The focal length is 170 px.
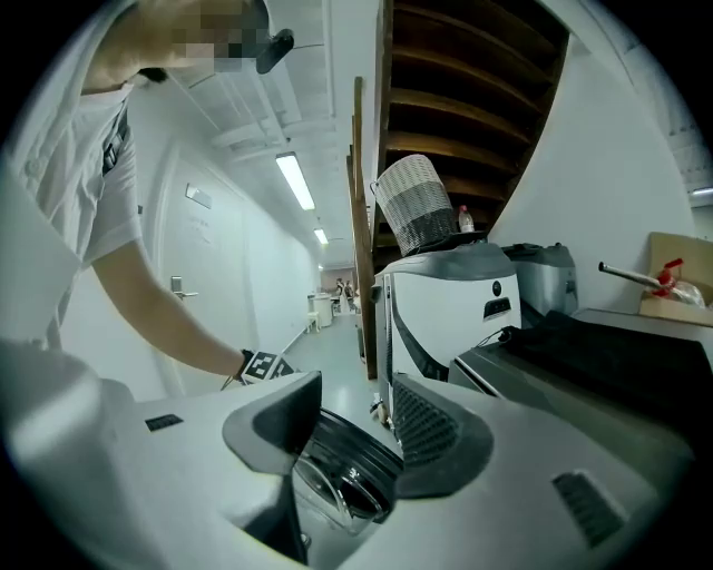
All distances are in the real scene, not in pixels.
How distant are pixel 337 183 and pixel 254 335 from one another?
7.694ft

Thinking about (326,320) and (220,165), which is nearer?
(220,165)

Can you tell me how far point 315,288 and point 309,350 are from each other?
1843mm

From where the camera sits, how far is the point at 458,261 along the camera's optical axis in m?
0.493

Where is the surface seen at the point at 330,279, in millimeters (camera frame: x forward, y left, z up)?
(4020, 631, 227)

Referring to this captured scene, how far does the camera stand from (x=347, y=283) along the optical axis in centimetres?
404.6

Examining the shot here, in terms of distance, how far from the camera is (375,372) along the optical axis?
5.323ft

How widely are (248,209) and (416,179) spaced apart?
1890mm

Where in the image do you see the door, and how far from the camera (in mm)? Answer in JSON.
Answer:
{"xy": [215, 265], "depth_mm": 1151}

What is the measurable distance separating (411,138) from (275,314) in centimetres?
241.6

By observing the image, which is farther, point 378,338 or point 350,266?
point 350,266

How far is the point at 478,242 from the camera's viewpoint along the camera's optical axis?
516mm

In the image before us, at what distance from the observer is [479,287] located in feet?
1.535

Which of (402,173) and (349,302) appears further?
(349,302)

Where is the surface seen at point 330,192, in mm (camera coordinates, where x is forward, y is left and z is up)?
(2490, 424, 1584)

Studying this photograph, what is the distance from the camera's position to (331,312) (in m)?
4.105

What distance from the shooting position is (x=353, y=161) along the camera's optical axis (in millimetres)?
1357

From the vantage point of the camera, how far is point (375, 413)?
43.89 inches
